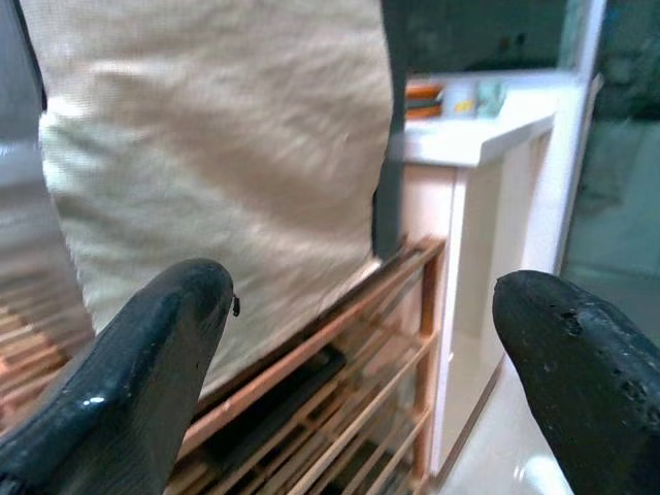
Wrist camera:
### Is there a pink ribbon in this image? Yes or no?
no

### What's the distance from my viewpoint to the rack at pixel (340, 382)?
68.5 cm

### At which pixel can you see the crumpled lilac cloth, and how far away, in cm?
crumpled lilac cloth not visible

